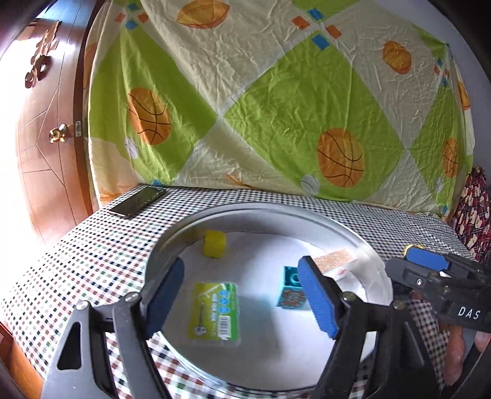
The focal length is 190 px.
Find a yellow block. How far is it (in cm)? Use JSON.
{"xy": [215, 240], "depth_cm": 25.3}
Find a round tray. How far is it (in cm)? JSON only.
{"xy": [282, 354], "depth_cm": 13.9}
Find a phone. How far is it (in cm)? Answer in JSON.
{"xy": [132, 205], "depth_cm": 38.7}
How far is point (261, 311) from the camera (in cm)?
18.7
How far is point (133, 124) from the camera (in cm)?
41.2
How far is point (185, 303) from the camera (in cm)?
16.3
